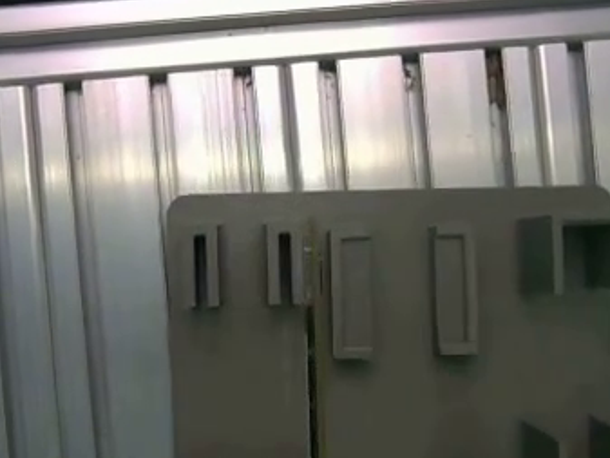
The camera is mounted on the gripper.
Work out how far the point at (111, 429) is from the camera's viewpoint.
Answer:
0.326 m
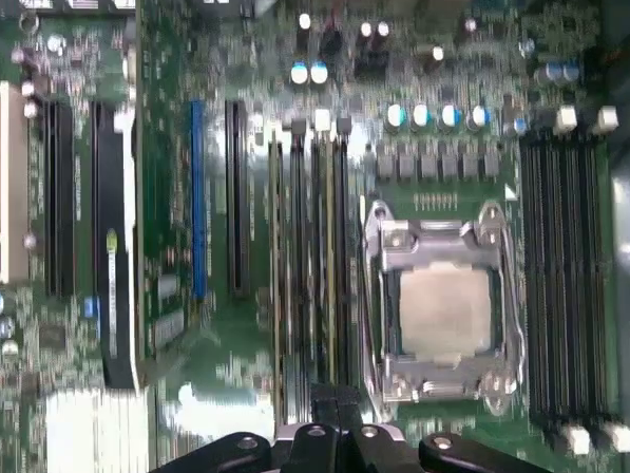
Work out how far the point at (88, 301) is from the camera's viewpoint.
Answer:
0.177 m
